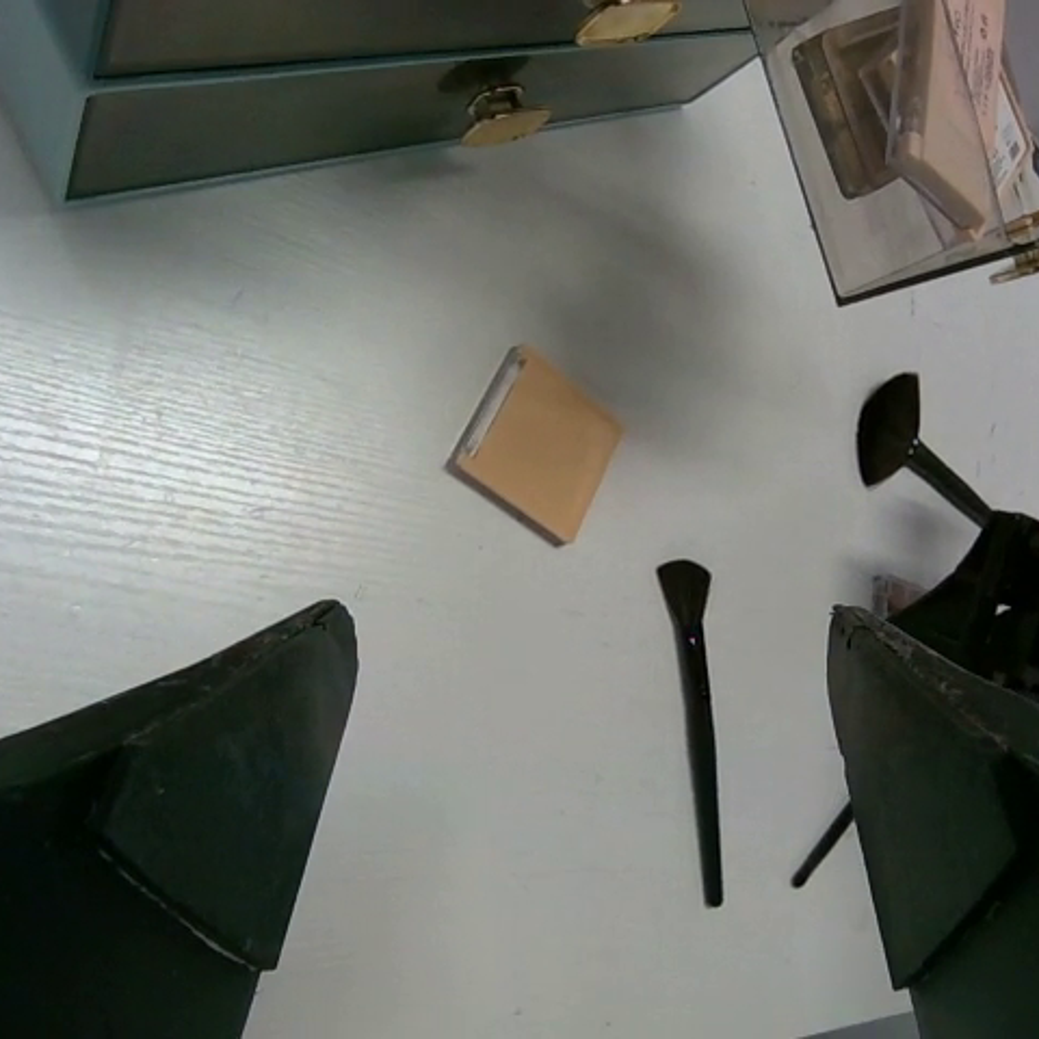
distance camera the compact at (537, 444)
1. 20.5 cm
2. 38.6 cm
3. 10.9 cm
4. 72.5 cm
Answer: 2
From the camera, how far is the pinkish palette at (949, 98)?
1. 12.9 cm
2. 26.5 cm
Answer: 2
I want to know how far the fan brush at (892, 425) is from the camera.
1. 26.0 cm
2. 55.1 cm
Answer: 2
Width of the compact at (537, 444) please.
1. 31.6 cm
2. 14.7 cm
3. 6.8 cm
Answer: 3
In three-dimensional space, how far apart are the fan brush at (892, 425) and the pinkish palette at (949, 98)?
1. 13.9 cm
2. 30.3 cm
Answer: 2
